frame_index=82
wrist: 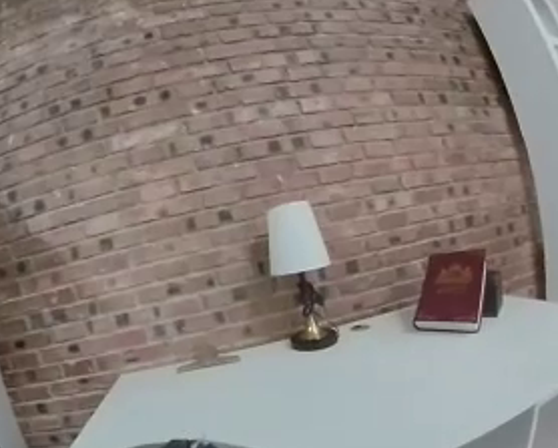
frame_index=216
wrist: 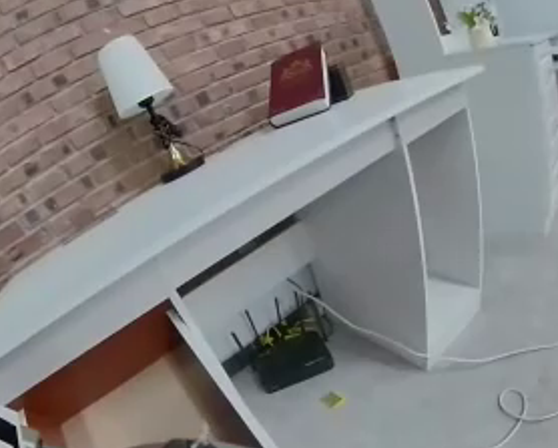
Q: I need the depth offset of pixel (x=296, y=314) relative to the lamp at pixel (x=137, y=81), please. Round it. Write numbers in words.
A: fifty centimetres
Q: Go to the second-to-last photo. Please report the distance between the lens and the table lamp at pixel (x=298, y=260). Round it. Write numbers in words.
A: seventy-six centimetres
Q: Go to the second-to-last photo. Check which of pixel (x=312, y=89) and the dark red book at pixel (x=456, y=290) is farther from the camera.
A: pixel (x=312, y=89)
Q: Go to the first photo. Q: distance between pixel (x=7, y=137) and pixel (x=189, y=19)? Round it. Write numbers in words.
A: seventy-three centimetres
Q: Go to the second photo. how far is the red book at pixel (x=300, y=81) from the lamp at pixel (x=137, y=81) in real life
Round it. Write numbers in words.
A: forty centimetres
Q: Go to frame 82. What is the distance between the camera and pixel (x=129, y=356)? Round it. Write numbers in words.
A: seventy-six centimetres
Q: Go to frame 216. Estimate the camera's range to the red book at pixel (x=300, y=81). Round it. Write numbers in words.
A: eighty centimetres
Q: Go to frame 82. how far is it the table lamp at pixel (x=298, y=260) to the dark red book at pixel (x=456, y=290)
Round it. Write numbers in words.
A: forty centimetres
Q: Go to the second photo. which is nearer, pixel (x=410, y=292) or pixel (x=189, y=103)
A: pixel (x=410, y=292)
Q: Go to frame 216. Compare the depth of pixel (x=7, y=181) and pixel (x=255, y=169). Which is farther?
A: pixel (x=7, y=181)
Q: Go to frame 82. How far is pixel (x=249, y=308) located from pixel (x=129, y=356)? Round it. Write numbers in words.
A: forty centimetres
